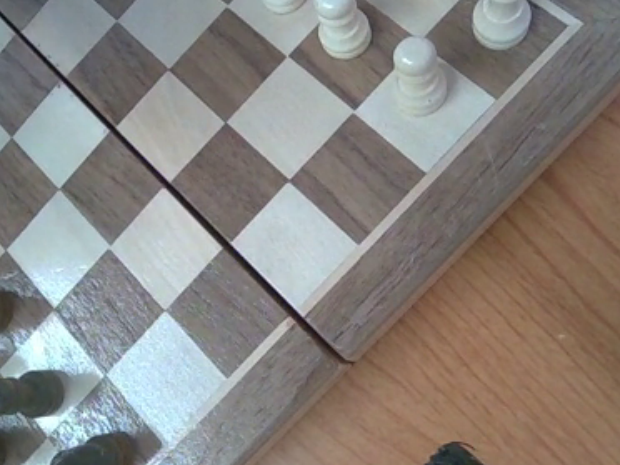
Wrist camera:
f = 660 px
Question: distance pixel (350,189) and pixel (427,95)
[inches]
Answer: Close to 1.4 in.

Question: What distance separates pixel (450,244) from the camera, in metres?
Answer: Depth: 0.195 m.

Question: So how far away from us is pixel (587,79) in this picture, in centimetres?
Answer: 19.6 cm or so.

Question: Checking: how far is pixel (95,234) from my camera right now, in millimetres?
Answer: Close to 221 mm.

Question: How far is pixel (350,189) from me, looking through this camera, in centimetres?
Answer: Maybe 20.4 cm.

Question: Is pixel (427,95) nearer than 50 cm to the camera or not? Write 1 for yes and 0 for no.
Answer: 1

